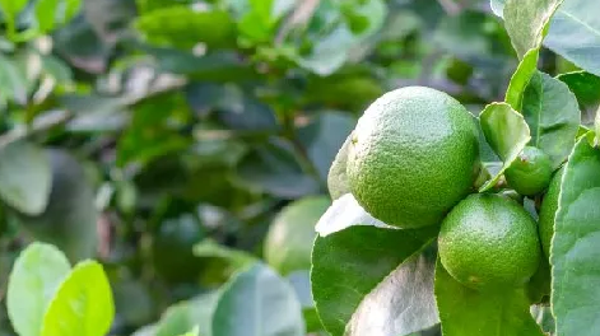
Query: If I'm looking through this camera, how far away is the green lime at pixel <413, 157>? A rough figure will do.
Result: 56 cm.
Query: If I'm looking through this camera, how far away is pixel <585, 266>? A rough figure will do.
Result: 54 cm.
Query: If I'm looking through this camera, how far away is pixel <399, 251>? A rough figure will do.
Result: 60 cm.
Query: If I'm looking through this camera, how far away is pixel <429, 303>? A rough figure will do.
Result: 60 cm.
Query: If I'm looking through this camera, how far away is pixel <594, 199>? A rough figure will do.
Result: 55 cm.
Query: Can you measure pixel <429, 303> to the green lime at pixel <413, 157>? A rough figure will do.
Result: 6 cm.
